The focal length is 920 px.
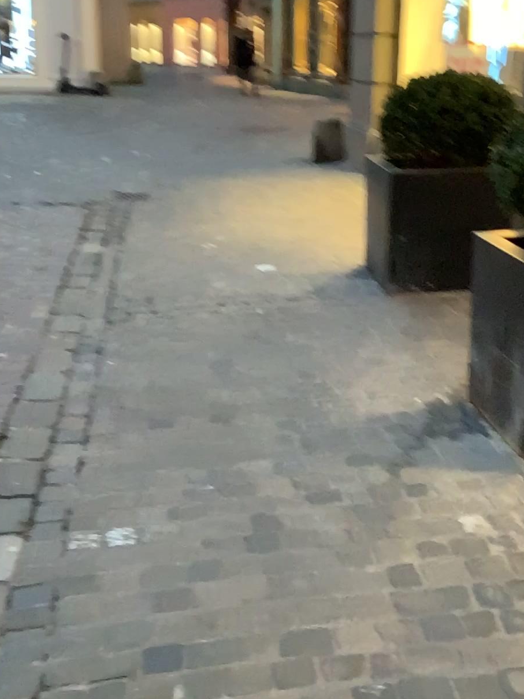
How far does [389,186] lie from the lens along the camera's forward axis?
14.1ft

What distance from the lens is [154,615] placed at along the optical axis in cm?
210

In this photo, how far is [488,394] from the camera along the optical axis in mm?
3053

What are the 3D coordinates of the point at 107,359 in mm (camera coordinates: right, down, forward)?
(-611, 38, 3661)

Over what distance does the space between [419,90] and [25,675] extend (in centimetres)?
331

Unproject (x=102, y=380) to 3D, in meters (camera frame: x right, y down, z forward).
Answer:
(-0.59, 0.12, 3.45)

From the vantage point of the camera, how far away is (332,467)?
276 cm

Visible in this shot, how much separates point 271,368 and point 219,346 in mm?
337

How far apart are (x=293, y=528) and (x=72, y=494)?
659 millimetres

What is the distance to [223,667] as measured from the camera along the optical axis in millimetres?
1912

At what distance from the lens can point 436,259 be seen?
14.5 feet

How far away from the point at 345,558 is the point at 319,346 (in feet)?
5.11

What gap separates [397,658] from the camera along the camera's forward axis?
6.29 feet

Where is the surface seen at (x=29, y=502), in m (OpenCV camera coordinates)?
(-0.65, 0.42, 2.61)

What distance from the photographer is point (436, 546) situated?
2325 millimetres

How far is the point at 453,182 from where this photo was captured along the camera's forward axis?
4.25 m
